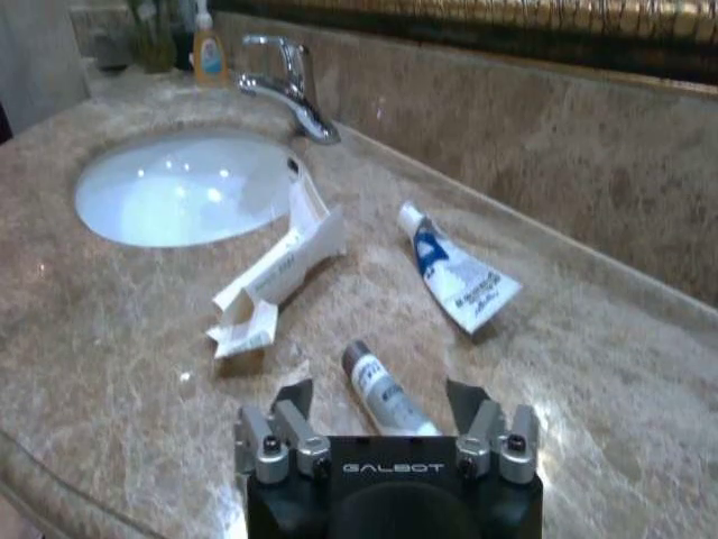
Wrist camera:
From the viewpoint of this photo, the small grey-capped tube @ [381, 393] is 9.0 inches away.
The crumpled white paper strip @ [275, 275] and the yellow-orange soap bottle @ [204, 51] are 37.1 inches apart.
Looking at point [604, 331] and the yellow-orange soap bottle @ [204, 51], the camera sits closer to point [604, 331].
